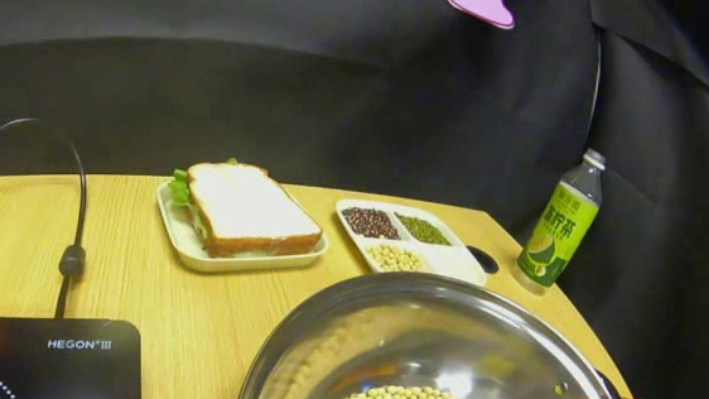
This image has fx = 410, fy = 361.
Query: Give the depth of the spot at (273, 374) relative to the camera. (in centimeters) Round it.
Result: 16 cm
Query: For this image, determine the depth of the sandwich plate at (240, 226). (in centimeters) Round it.
Result: 32 cm
Query: So how far away from us is the spot at (454, 67) in this picture? (in centimeters) Round it.
Result: 63 cm
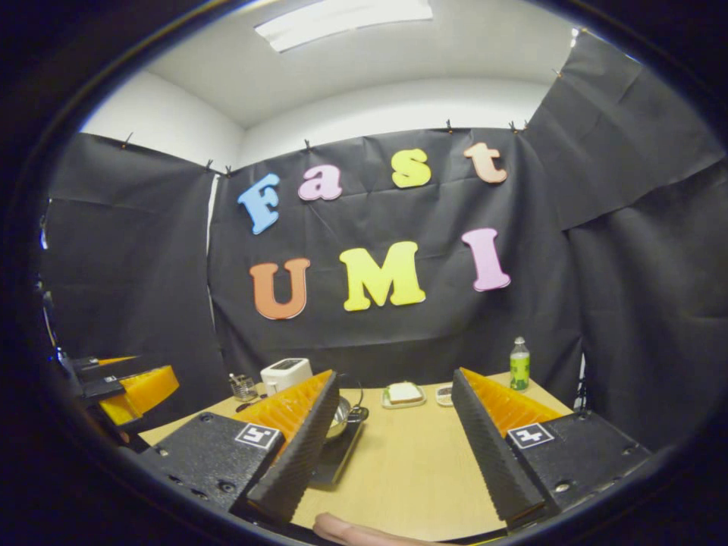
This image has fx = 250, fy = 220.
Query: Give the depth of the plate at (403, 405) relative to the camera. (in centimeters) Round it.
Result: 68 cm
Query: For this image, determine the depth of the spot at (376, 165). (in centimeters) Round it.
Result: 122 cm
Query: So how far away from us is the cooktop at (335, 456) in this picture? (in centimeters) Round it.
Result: 38 cm
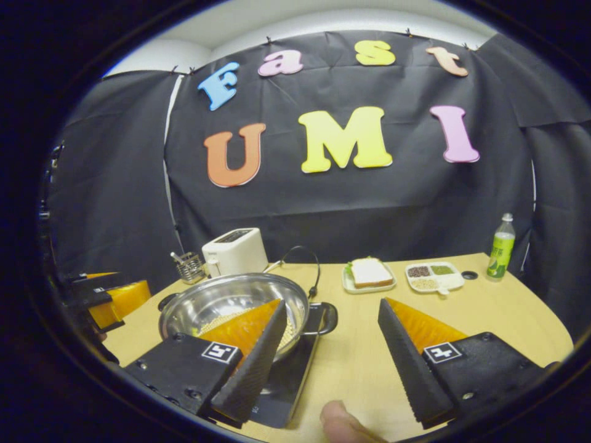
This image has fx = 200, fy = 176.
Query: Give the depth of the sandwich at (369, 274) relative to the camera. (in centimeters) Round it.
Result: 51 cm
Query: For this image, determine the depth of the white divided dish at (434, 277). (in centimeters) Round it.
Result: 43 cm
Query: So how far away from us is the spot at (473, 301) in this picture? (in centimeters) Round it.
Result: 29 cm
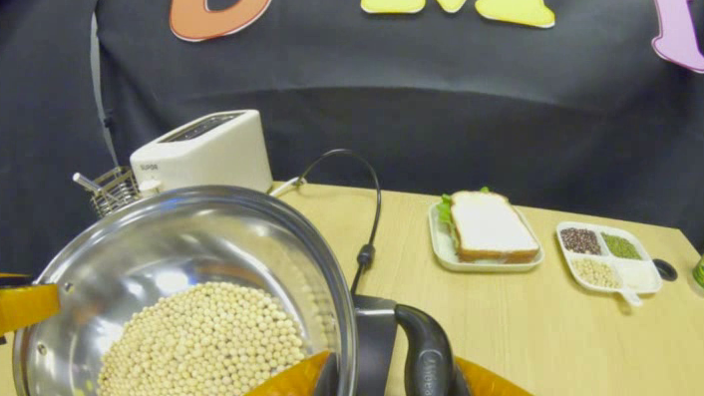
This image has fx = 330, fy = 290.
Query: Give the depth of the sandwich plate at (486, 233) relative to the camera. (in centimeters) Round it.
Result: 38 cm
Query: For this image, determine the depth of the divided dish at (609, 256). (in centimeters) Round it.
Result: 34 cm
Query: So how far away from us is the pot at (184, 268) in this picture? (in centimeters) Round it.
Result: 25 cm
